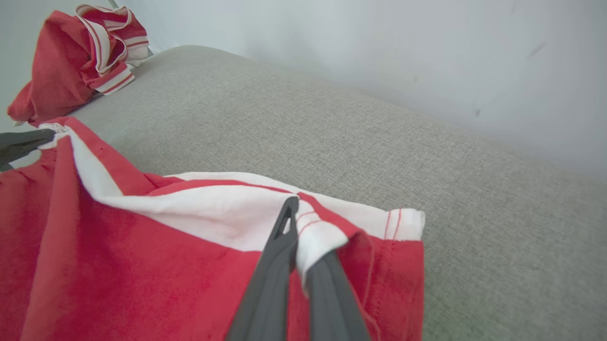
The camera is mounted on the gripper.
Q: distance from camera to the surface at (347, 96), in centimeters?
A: ~23.9 cm
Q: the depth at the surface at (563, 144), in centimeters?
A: ~23.3 cm
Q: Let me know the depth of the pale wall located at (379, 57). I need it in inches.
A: ~13.0 in
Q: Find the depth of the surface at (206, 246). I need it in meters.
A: ~0.143 m
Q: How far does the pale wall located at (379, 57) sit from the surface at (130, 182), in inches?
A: ~13.0 in
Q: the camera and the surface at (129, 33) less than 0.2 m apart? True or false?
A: false
